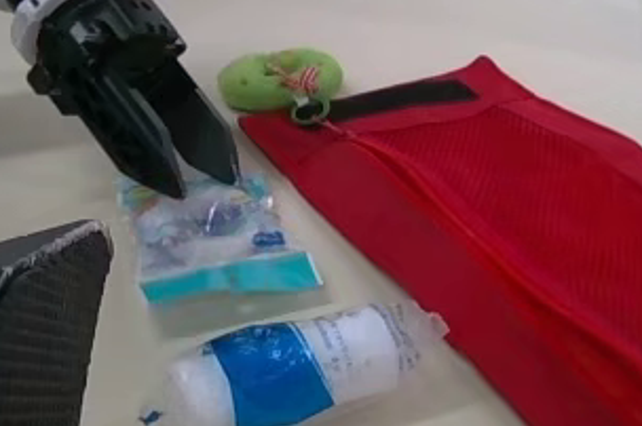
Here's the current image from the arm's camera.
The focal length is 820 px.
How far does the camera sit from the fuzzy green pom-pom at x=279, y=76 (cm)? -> Approx. 46.8 centimeters.
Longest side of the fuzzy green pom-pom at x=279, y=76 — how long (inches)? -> Approx. 2.9 inches.
